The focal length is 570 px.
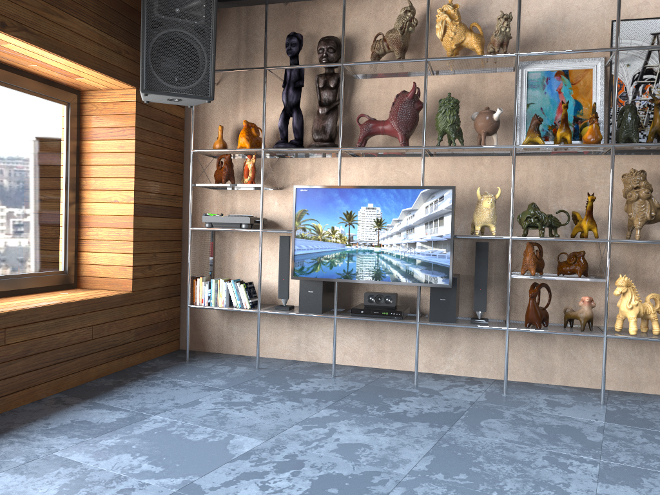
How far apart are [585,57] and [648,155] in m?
0.76

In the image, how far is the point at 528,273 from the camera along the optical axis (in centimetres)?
379

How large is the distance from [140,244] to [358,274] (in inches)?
62.7

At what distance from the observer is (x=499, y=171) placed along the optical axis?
3.95 m

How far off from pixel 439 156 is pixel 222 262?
73.5 inches

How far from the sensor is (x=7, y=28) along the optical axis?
2.93 m

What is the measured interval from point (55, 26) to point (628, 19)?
3531 mm

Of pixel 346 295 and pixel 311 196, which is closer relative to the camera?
pixel 311 196

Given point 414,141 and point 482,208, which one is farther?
point 414,141

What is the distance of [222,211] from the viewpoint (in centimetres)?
454

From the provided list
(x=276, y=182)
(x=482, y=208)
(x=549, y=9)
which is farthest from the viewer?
(x=276, y=182)

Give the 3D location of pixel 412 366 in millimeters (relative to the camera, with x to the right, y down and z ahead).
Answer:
(595, 869, 4138)

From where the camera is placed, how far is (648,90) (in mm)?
3649

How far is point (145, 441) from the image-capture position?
104 inches

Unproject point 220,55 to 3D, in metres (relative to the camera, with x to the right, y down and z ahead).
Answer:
(-0.87, -1.51, 4.52)

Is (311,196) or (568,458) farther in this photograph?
(311,196)

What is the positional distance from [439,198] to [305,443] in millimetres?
1724

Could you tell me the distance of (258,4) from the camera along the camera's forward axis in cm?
400

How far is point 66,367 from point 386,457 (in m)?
2.04

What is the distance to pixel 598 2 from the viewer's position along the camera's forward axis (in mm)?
3761

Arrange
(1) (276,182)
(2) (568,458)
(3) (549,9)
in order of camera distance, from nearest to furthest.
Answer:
(2) (568,458) < (3) (549,9) < (1) (276,182)

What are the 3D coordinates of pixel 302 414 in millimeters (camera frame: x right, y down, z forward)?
(-148, 911, 3092)

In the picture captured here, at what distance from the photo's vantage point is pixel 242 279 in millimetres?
4495
